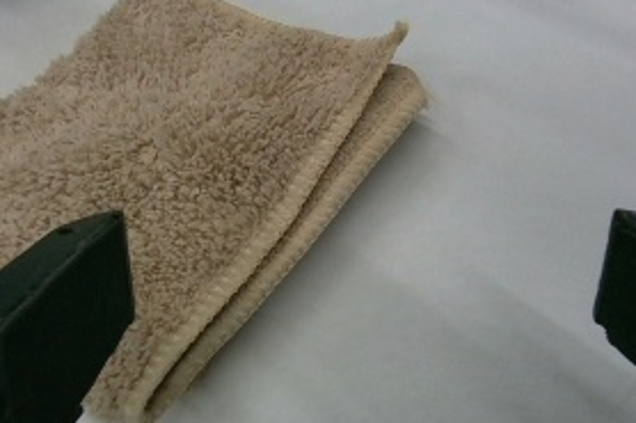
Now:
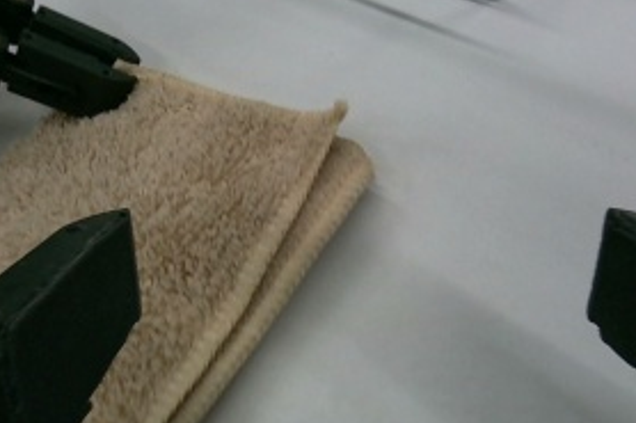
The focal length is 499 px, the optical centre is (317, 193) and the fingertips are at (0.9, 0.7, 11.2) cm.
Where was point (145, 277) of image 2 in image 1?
[193, 185]
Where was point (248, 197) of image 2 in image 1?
[301, 111]
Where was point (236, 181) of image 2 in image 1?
[289, 97]
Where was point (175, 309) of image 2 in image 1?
[222, 217]
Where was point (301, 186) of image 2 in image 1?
[355, 104]
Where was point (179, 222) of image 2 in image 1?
[231, 132]
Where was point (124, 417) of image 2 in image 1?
[169, 315]
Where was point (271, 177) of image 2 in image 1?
[324, 95]
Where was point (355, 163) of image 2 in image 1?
[409, 87]
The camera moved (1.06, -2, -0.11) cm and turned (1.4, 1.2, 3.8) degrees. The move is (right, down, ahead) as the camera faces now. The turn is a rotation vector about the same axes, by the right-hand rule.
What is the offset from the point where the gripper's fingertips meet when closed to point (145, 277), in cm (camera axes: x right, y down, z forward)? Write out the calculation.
In image 1: (193, 185)
Lens distortion: small
Corrected for the turn = (193, 185) rotated by (-1.4, -1.2, -3.8) degrees = (182, 206)
Parallax in y = 206 - 277 = -71 px
Pixels from centre = 206 - 193 = 13 px
Depth = (focal length × move down - pixels from centre × move ahead) / parallax = (499 × (-2) - 13 × (-0.11)) / (-71) = (-998 - (-1.43)) / (-71) = -996.57 / (-71) = 14.0 cm
Right of the camera = (x - centre x) × depth / focal length = (145 - 317) × 14.0 / 499 = -4.8 cm
Down from the camera = (y - centre y) × depth / focal length = (277 - 193) × 14.0 / 499 = 2.4 cm
Offset = (right, down, depth) - fingertips = (-4.8, 2.4, 14.0) - (0.9, 0.7, 11.2) = (-5.7, 1.7, 2.8) cm
Between the fingers? no
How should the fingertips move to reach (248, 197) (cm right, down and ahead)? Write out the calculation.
In image 1: (301, 111)
Lens distortion: small
Corrected for the turn = (301, 111) rotated by (-1.4, -1.2, -3.8) degrees = (286, 125)
Parallax in y = 125 - 197 = -72 px
Pixels from centre = 125 - 193 = -68 px
Depth = (focal length × move down - pixels from centre × move ahead) / parallax = (499 × (-2) - (-68) × (-0.11)) / (-72) = (-998 - 7.48) / (-72) = -1005.48 / (-72) = 14.0 cm
Right of the camera = (x - centre x) × depth / focal length = (248 - 317) × 14.0 / 499 = -1.9 cm
Down from the camera = (y - centre y) × depth / focal length = (197 - 193) × 14.0 / 499 = 0.1 cm
Offset = (right, down, depth) - fingertips = (-1.9, 0.1, 14.0) - (0.9, 0.7, 11.2) = (-2.8, -0.6, 2.8) cm
Between the fingers? no
